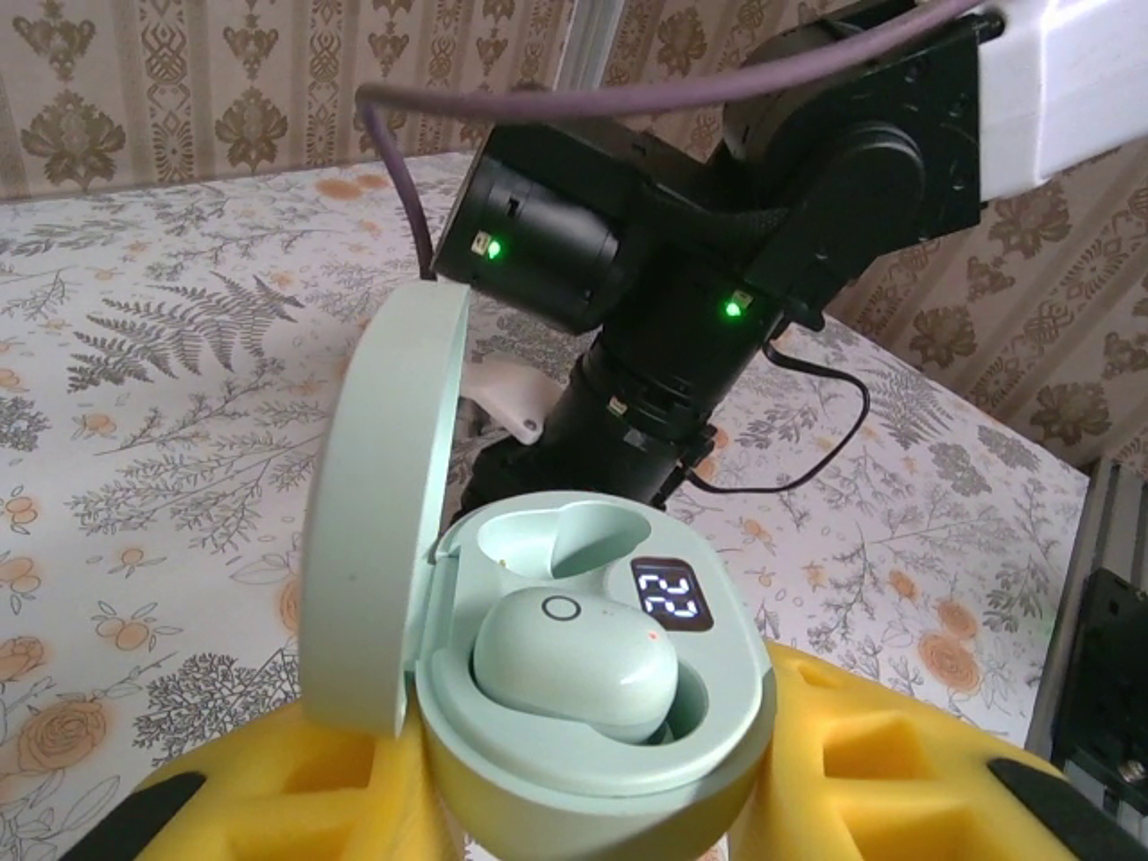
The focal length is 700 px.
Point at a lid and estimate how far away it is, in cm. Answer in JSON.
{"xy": [368, 521], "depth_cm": 6.3}
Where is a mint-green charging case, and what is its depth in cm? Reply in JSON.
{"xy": [591, 754], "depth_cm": 6.4}
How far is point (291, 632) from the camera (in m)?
0.315
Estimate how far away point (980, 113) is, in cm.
19.5
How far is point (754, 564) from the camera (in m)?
0.433
